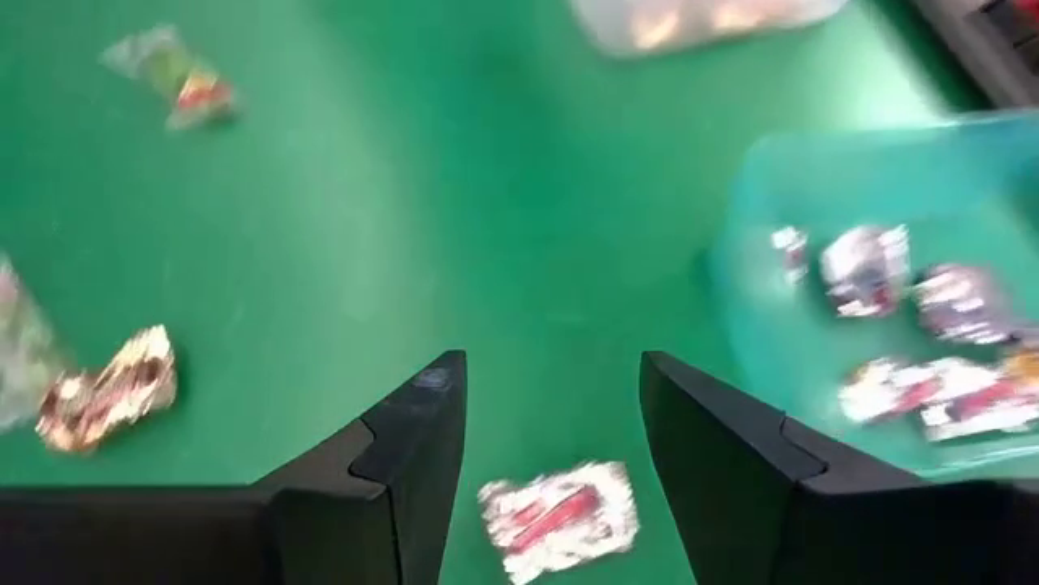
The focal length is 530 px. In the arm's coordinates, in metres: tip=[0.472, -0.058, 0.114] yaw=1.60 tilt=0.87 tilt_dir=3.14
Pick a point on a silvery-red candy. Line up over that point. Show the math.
Silvery-red candy: at (559, 512)
Spot straight below the gripper: (533, 475)
Error right in the image ~ 0.010 m
Error up in the image ~ -0.013 m
Image right, in the arm's axes = (cos(yaw), sin(yaw)) = (cos(1.60), sin(1.60)) = (-0.029, 1.000)
Image up, in the arm's axes = (-sin(yaw), cos(yaw)) = (-1.000, -0.029)
Move = error right * image right + error up * image up = 0.010 * (-0.029, 1.000) + (-0.013) * (-1.000, -0.029) = (0.013, 0.010) m
New position = tip + move = (0.472, -0.058) + (0.013, 0.010) = (0.485, -0.048) m
Distance to move = sqrt(0.013**2 + 0.010**2) = 0.016 m
Lined up to begin with (within 0.02 m)? 0.016 < 0.02, so yes
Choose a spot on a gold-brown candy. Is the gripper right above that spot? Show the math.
Gold-brown candy: at (106, 389)
Spot straight below the gripper: (533, 475)
Error right in the image ~ -0.164 m
Error up in the image ~ 0.027 m
Image right, in the arm's axes = (cos(yaw), sin(yaw)) = (cos(1.60), sin(1.60)) = (-0.029, 1.000)
Image up, in the arm's axes = (-sin(yaw), cos(yaw)) = (-1.000, -0.029)
Move = error right * image right + error up * image up = -0.164 * (-0.029, 1.000) + 0.027 * (-1.000, -0.029) = (-0.022, -0.165) m
New position = tip + move = (0.472, -0.058) + (-0.022, -0.165) = (0.450, -0.223) m
Distance to move = sqrt((-0.022)**2 + (-0.165)**2) = 0.166 m
Lined up (within 0.02 m)? 0.166 >= 0.02, so no
